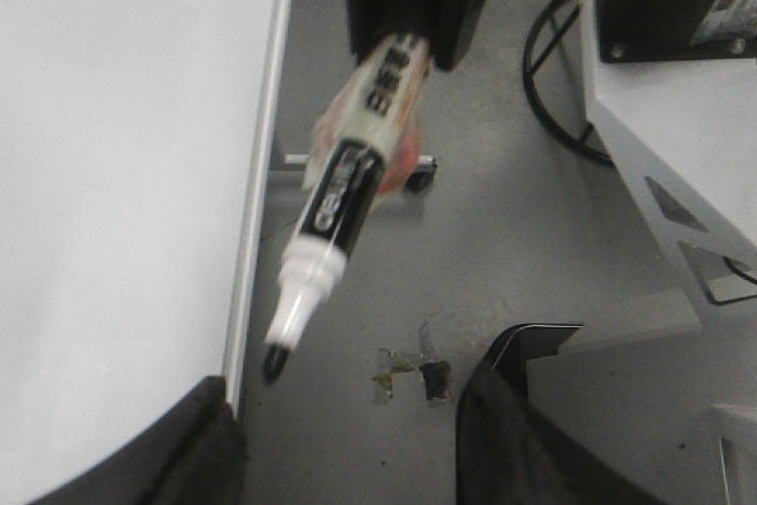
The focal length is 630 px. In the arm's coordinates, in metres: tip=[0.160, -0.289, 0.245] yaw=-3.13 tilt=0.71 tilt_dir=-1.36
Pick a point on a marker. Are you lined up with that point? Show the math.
Marker: pixel (377, 111)
Spot straight below the gripper: (431, 501)
Gap right in the image ≈ 0.002 m
Gap up in the image ≈ 0.084 m
Image right, in the arm's axes = (cos(yaw), sin(yaw)) = (cos(-3.13), sin(-3.13)) = (-1.000, -0.012)
Image up, in the arm's axes = (-sin(yaw), cos(yaw)) = (0.012, -1.000)
Move = gap right · image right + gap up · image up = 0.002 · (-1.000, -0.012) + 0.084 · (0.012, -1.000) = (-0.001, -0.084) m
Target = tip + move = (0.160, -0.289) + (-0.001, -0.084) = (0.159, -0.373) m
Length of the move = √((-0.001)² + (-0.084)²) = 0.084 m
Lined up (within 0.02 m)? 0.084 ≥ 0.02, so no
